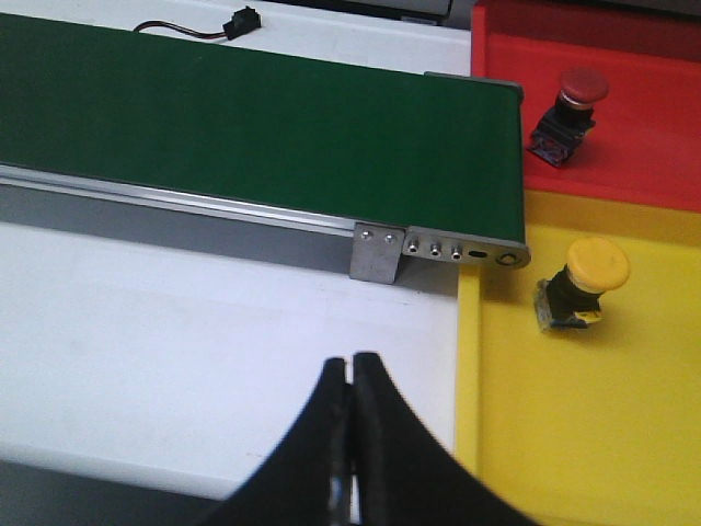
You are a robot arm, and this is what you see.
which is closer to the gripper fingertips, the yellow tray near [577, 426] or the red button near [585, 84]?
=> The yellow tray
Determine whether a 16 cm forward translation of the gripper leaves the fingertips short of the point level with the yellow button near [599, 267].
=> Yes
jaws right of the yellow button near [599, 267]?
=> No
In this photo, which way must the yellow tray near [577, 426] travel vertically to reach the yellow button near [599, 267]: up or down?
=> Up
